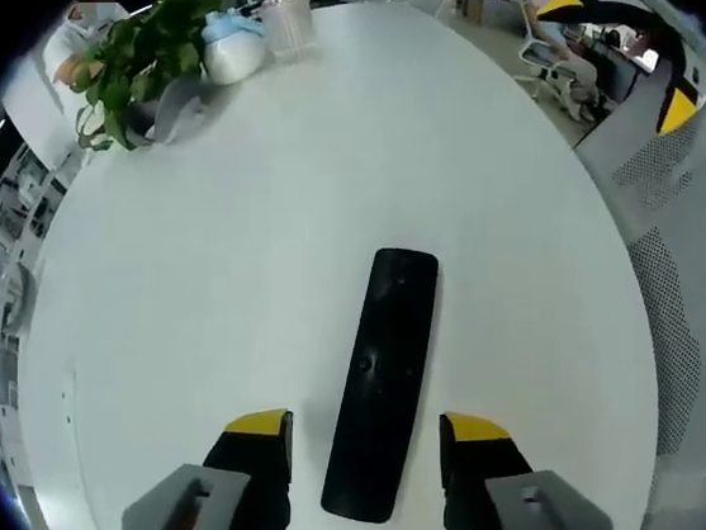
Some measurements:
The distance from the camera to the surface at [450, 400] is 4.9 inches.
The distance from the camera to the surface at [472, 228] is 6.6 inches.
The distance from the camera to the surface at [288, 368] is 5.7 inches.
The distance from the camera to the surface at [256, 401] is 5.4 inches.
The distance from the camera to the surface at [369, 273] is 6.5 inches.
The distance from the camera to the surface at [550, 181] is 7.1 inches.
